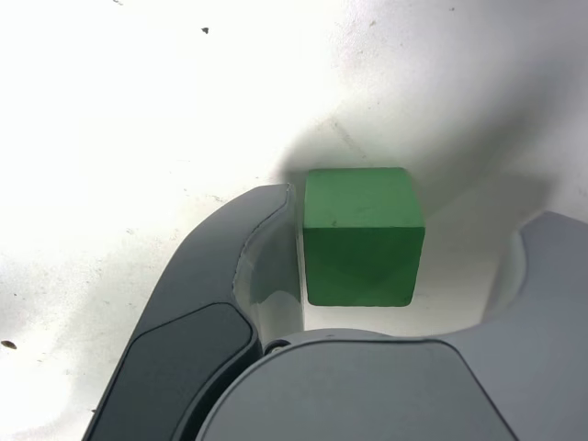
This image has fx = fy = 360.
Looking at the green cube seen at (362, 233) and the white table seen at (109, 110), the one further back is the white table.
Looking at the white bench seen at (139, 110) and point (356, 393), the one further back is the white bench seen at (139, 110).
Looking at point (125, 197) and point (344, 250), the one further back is point (125, 197).
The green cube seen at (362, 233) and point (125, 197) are 0.116 m apart.
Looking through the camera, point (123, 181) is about 0.163 m away.
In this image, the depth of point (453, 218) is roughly 0.161 m.
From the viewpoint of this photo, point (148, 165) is 0.157 m away.
